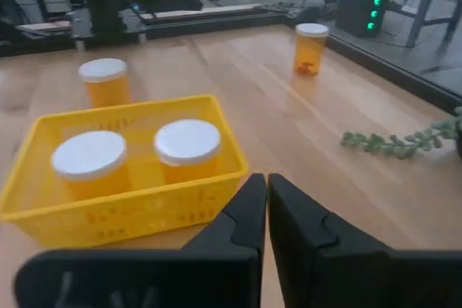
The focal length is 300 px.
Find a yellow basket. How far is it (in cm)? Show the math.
Location: (160, 207)
Opposite edges: (2, 190), (243, 156)
Apparent size = √((243 - 2)² + (190 - 156)²) = 243 px
Actual size ≈ 15.1 cm
Distance = focal length × actual size / apparent size = 300 × 15.1 / 243 = 18.6 cm
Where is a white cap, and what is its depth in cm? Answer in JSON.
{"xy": [90, 154], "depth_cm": 19.6}
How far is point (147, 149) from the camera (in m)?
0.288
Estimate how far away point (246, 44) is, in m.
0.572
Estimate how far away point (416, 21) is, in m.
3.039
